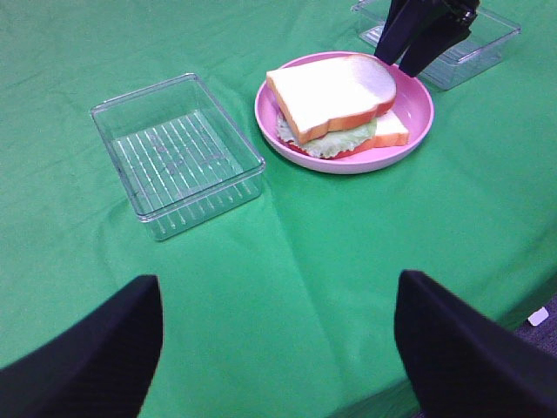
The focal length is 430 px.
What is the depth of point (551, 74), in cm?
58.4
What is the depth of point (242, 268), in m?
0.41
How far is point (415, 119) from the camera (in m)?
0.51
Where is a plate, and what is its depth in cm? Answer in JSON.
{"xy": [412, 106], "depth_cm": 52.7}
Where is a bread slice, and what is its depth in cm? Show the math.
Pixel: (337, 93)
Edges: (280, 109), (389, 74)
Size in pixels = sqrt((389 - 280)^2 + (109 - 74)^2) = 114 px
Real size: about 14.1 cm
Distance from the camera = focal length * real size / size in pixels = 430 * 14.1 / 114 = 53.2 cm
